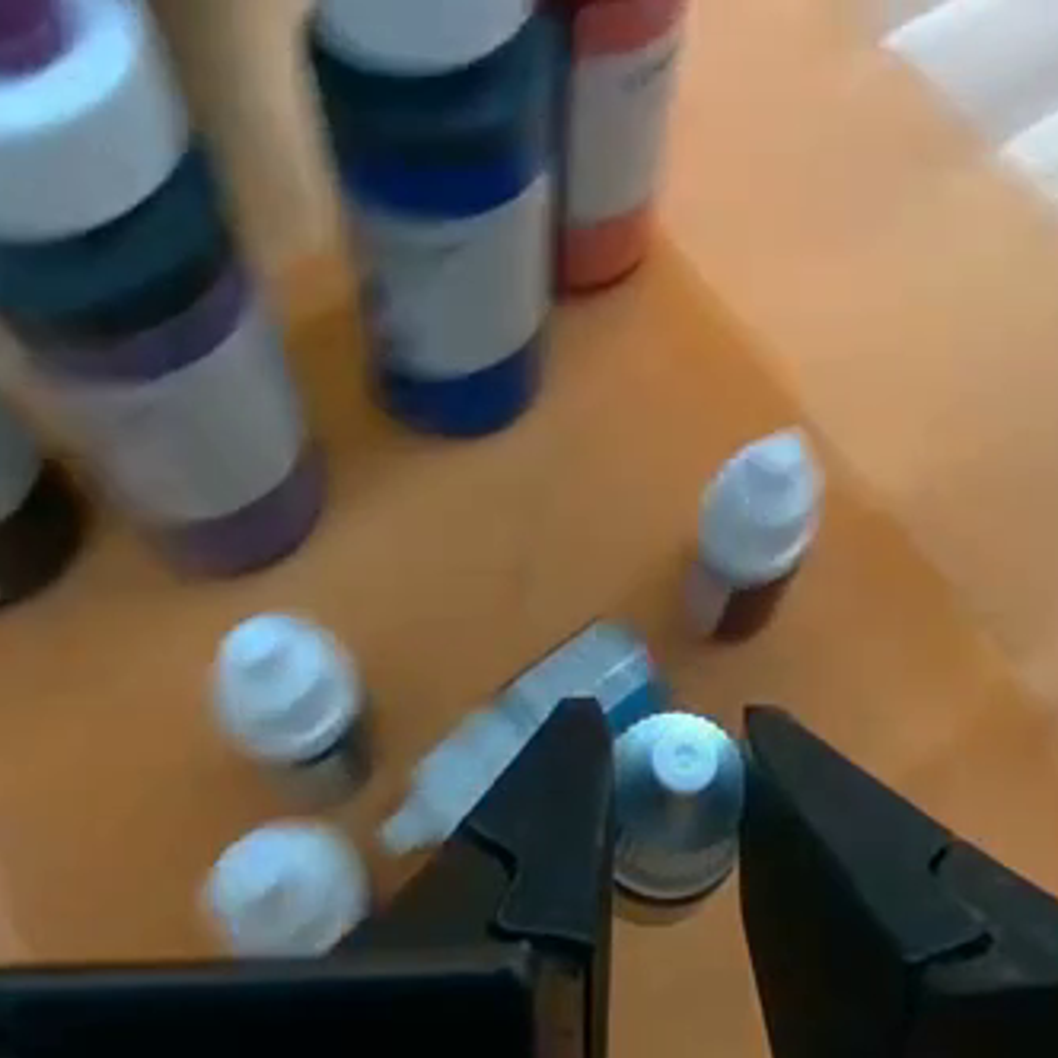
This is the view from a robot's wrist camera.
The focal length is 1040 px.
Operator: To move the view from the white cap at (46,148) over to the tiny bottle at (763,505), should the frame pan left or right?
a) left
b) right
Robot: b
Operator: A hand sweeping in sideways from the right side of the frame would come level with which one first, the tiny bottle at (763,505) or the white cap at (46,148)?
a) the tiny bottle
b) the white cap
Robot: a
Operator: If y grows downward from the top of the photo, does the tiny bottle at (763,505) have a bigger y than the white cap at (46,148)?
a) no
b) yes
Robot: b
